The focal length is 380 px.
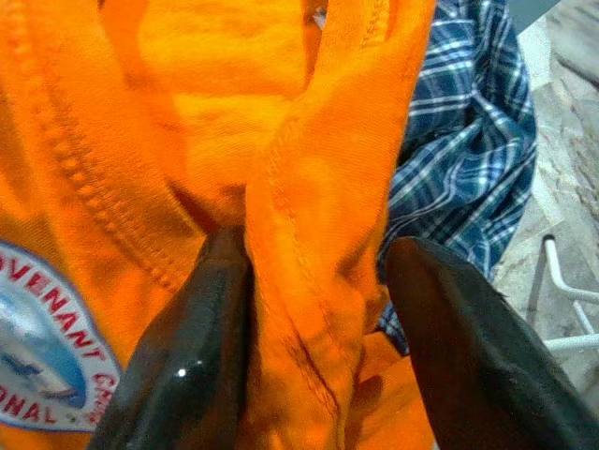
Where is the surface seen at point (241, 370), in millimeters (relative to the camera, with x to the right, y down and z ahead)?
(-11, 26, 69)

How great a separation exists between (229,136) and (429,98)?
0.082m

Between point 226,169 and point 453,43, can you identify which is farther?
point 453,43

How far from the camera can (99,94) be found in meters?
0.081

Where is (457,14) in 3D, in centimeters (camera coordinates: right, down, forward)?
(6.6, -8.8, 15.8)

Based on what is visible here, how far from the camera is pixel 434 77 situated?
0.463 feet

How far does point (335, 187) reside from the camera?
0.079 metres

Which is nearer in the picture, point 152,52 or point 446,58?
point 152,52

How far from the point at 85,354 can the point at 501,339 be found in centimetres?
9.5

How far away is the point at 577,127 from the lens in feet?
3.613

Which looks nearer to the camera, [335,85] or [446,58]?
[335,85]

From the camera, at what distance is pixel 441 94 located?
143 mm

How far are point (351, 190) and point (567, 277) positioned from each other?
1.109 metres

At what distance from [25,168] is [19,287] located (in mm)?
31

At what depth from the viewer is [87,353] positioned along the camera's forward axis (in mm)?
97

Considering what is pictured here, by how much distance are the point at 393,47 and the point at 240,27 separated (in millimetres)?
45

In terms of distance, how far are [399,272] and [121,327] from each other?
70mm

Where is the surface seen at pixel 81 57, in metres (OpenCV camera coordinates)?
(-0.045, -0.035, 0.079)

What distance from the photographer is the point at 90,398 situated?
4.21 inches

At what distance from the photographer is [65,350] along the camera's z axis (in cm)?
9.7

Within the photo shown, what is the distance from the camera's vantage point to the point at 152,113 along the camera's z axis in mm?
95
